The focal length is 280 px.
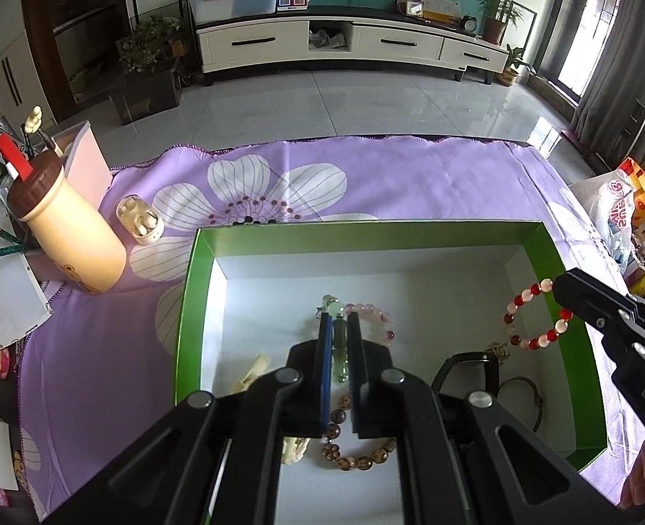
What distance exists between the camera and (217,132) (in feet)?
3.517

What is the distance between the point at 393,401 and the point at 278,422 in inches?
1.31

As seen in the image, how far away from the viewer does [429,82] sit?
142.5cm

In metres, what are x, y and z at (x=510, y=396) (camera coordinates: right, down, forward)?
(0.155, 0.115, 0.180)

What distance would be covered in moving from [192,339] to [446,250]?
196 millimetres

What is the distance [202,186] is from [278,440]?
0.296m

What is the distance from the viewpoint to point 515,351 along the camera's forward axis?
0.200 metres

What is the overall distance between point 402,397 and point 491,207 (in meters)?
0.304

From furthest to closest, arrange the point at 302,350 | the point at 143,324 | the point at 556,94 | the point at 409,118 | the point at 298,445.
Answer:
1. the point at 556,94
2. the point at 409,118
3. the point at 143,324
4. the point at 298,445
5. the point at 302,350

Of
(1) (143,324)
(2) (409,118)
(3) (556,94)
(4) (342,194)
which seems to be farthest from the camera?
(3) (556,94)

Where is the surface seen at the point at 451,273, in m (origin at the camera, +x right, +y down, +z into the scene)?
(0.117, 0.011, 0.239)

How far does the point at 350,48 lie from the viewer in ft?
4.130

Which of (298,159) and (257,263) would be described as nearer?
(257,263)

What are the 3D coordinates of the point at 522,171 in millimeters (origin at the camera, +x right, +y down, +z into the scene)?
(303, -135, 336)

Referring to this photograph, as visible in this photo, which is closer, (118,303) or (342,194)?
(118,303)

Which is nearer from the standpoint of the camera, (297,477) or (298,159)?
(297,477)

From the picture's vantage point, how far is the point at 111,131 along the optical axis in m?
1.134

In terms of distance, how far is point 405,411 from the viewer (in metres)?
0.065

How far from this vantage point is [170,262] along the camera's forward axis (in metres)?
0.242

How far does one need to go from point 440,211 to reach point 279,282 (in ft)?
0.604

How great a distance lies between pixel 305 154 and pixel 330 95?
1.156 meters

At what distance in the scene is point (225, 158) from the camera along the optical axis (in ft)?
1.043

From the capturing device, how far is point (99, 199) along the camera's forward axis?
0.899 ft
